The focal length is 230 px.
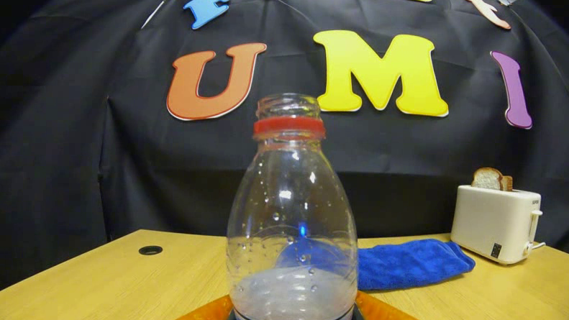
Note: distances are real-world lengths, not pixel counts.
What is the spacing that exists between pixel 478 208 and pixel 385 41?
521 millimetres

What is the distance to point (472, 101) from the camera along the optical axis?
440 millimetres

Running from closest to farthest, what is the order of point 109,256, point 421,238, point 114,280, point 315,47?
point 114,280, point 109,256, point 421,238, point 315,47

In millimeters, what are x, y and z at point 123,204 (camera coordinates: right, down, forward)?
(-492, 126, 553)

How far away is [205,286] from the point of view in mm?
253

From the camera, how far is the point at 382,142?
465 mm

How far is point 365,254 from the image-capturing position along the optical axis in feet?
1.024

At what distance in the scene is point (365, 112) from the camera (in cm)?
48.0

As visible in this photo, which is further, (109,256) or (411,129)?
(411,129)

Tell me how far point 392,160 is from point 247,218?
17.62 inches

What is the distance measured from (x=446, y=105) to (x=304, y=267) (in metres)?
0.585

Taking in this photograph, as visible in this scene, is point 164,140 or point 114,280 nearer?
point 114,280

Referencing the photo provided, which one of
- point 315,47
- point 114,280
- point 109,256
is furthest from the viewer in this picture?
point 315,47

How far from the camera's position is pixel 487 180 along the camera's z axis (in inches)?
13.29

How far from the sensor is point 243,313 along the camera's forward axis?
0.246 ft

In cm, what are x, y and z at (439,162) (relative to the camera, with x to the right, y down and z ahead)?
(35.7, -1.0, 44.3)

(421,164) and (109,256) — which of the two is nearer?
(109,256)

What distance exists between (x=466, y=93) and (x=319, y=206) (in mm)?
640

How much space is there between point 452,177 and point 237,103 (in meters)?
0.551

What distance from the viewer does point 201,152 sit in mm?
518

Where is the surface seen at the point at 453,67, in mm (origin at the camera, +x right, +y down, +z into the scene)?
(455, -324, 459)

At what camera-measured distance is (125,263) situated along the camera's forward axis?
291 millimetres

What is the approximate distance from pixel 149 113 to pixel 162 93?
7.4 cm
